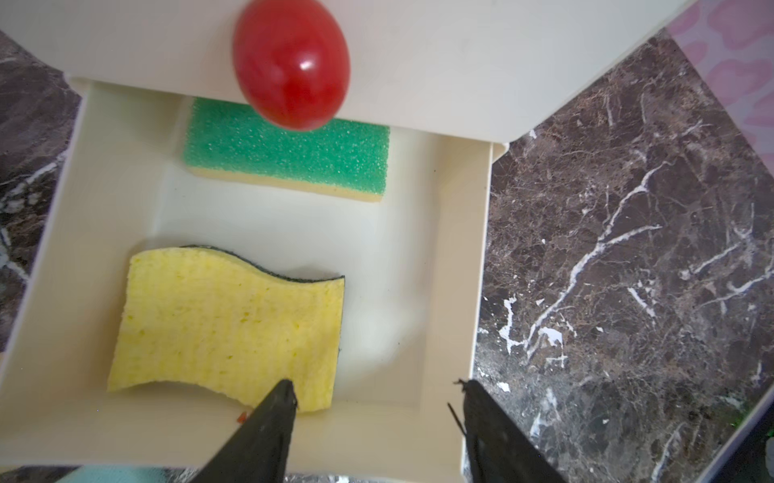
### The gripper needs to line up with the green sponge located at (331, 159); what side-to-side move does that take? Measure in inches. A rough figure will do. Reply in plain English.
Measured sideways from the fingers, the position of the green sponge located at (331, 159) is 1 inch to the left.

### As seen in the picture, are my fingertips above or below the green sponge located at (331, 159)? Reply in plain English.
The fingertips appear below the green sponge located at (331, 159) in the picture.

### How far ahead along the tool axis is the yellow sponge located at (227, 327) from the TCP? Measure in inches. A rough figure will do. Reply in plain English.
The forward distance from the fingertips along the approach axis to the yellow sponge located at (227, 327) is 2 inches.

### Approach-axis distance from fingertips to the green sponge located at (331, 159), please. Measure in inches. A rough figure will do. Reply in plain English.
The gripper's remaining advance to be level with the green sponge located at (331, 159) is 4 inches.

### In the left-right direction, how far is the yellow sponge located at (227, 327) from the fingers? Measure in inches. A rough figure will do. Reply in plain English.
In the left-right direction, the yellow sponge located at (227, 327) is displaced from the claw by 3 inches to the left.

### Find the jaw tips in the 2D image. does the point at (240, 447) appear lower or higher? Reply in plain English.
The point at (240, 447) is lower in the 2D image.

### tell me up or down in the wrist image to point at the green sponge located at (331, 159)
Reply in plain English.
To point straight at the green sponge located at (331, 159), the robot's hand shifts in its camera picture up.

